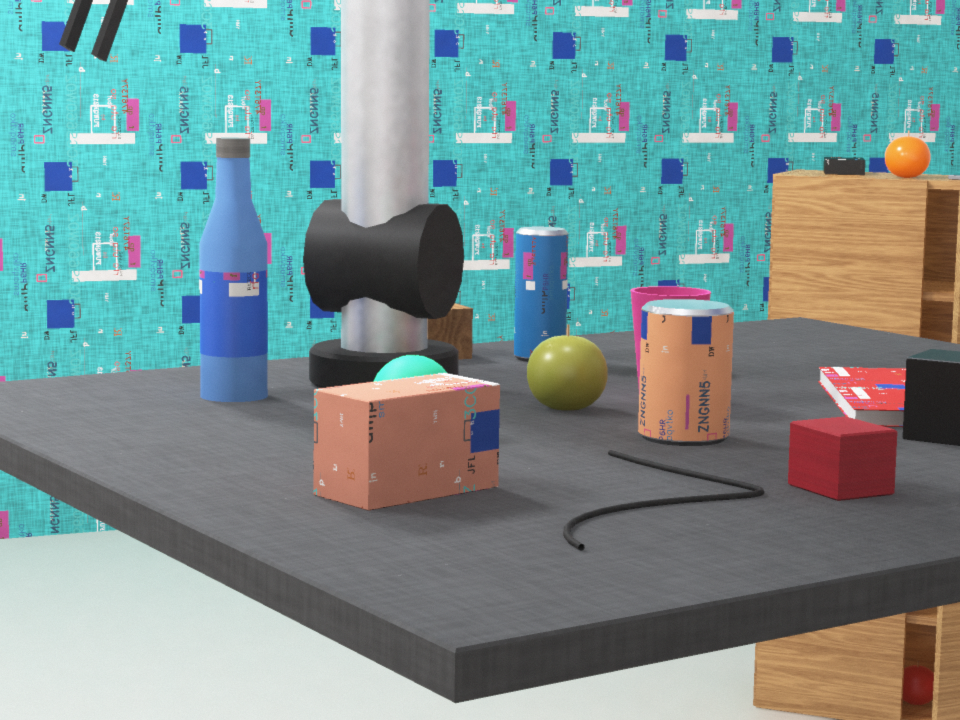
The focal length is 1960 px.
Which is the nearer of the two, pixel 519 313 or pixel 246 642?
pixel 519 313

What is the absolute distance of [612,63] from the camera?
5281 millimetres

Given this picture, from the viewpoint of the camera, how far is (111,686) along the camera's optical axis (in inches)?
146.63

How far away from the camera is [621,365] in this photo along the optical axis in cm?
197.2

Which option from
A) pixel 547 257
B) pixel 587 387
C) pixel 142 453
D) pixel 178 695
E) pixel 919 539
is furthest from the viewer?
pixel 178 695

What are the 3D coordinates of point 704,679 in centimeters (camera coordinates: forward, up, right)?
(382.2, -62.4, 43.8)

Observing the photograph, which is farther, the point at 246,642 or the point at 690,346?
the point at 246,642

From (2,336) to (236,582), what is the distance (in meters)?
3.68

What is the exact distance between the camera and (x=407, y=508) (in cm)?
133.3

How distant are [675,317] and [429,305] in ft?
1.02

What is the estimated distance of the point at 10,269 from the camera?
4.75 meters

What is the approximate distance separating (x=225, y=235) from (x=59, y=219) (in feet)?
10.42

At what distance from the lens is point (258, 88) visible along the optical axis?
4917mm

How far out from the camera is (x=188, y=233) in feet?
16.09

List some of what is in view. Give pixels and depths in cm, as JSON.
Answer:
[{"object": "block", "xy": [842, 458], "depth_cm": 137.0}]

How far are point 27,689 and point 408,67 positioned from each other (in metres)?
2.27

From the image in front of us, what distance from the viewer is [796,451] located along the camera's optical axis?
1413mm

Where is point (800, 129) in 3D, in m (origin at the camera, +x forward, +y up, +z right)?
(5.535, 0.652, 0.906)
